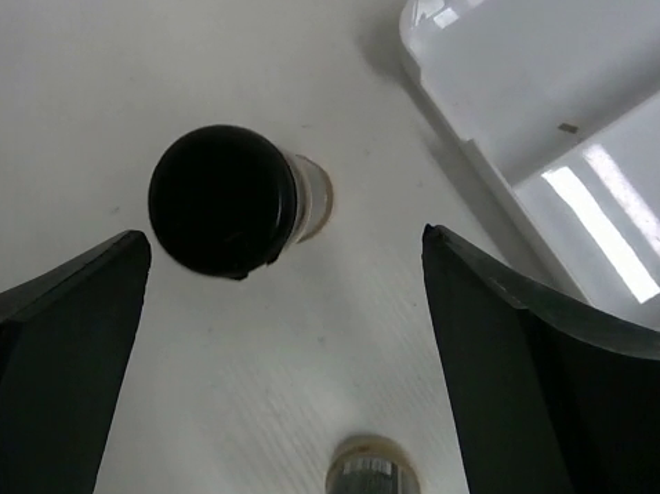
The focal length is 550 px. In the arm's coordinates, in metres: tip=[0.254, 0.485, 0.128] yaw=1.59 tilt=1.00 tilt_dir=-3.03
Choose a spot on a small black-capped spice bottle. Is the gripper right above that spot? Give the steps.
Small black-capped spice bottle: pixel (232, 199)
Going straight down, the gripper lands at: (284, 240)
Offset right in the picture ≈ -0.011 m
Offset up in the picture ≈ 0.011 m
Picture right, in the arm's axes = (cos(yaw), sin(yaw)) = (cos(1.59), sin(1.59)) = (-0.019, 1.000)
Picture up, in the arm's axes = (-sin(yaw), cos(yaw)) = (-1.000, -0.019)
Move = offset right × picture right + offset up × picture up = -0.011 × (-0.019, 1.000) + 0.011 × (-1.000, -0.019) = (-0.011, -0.011) m
Goal = tip + move = (0.254, 0.485) + (-0.011, -0.011) = (0.243, 0.474) m
Length of the move = √((-0.011)² + (-0.011)²) = 0.016 m
Lined up (within 0.02 m)? 0.016 < 0.02, so yes
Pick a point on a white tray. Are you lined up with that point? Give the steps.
White tray: pixel (575, 51)
Going straight down, the gripper lands at: (284, 240)
Offset right in the picture ≈ 0.107 m
Offset up in the picture ≈ 0.077 m
Picture right, in the arm's axes = (cos(yaw), sin(yaw)) = (cos(1.59), sin(1.59)) = (-0.019, 1.000)
Picture up, in the arm's axes = (-sin(yaw), cos(yaw)) = (-1.000, -0.019)
Move = offset right × picture right + offset up × picture up = 0.107 × (-0.019, 1.000) + 0.077 × (-1.000, -0.019) = (-0.079, 0.106) m
Goal = tip + move = (0.254, 0.485) + (-0.079, 0.106) = (0.175, 0.591) m
Length of the move = √((-0.079)² + 0.106²) = 0.132 m
Lined up (within 0.02 m)? 0.132 ≥ 0.02, so no
